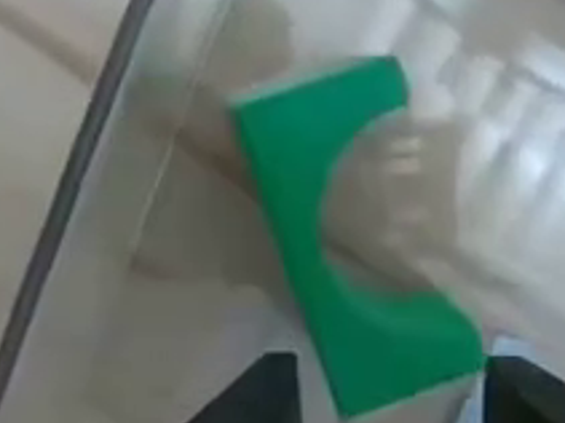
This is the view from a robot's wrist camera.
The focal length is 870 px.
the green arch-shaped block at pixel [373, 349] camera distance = 15 centimeters
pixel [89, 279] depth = 18 centimeters
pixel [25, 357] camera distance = 19 centimeters
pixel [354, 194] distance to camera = 18 centimeters
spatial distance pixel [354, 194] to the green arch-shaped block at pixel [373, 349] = 4 centimeters
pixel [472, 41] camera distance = 18 centimeters
